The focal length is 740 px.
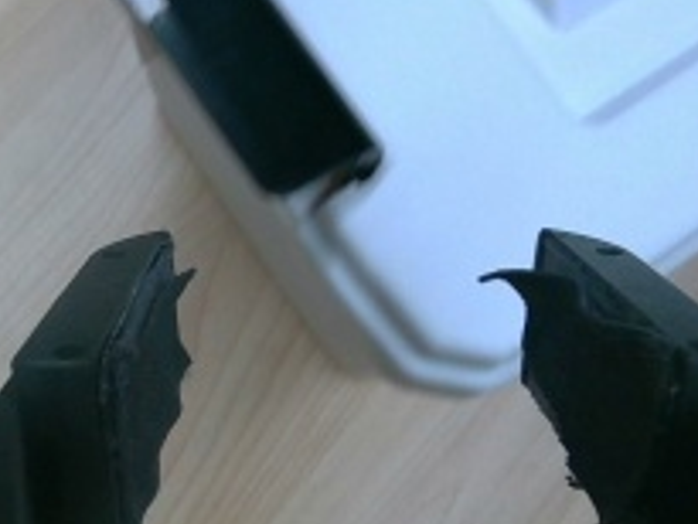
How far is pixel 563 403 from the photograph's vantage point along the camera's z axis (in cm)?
10.2

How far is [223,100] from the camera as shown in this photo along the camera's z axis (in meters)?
0.150

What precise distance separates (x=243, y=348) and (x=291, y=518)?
0.227ft

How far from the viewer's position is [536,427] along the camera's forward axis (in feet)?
1.003

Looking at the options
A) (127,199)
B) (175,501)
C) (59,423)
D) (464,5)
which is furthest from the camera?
(127,199)

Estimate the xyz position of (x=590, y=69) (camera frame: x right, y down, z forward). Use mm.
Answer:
(57, -45, 181)

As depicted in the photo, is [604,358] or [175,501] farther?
[175,501]

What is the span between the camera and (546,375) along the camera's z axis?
0.110 metres

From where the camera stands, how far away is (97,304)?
8.9 cm

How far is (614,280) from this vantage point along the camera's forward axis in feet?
0.315

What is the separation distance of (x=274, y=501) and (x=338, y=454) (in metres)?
0.031

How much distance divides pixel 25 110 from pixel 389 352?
21.6cm

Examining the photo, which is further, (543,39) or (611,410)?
(543,39)

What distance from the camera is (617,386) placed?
8.9 centimetres

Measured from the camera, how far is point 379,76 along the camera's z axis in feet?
0.554

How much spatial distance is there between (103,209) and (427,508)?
0.178m

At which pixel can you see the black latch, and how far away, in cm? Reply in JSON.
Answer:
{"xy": [243, 59], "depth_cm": 15.3}

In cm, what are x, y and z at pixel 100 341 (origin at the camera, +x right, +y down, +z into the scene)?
(-2.8, 0.9, 8.0)
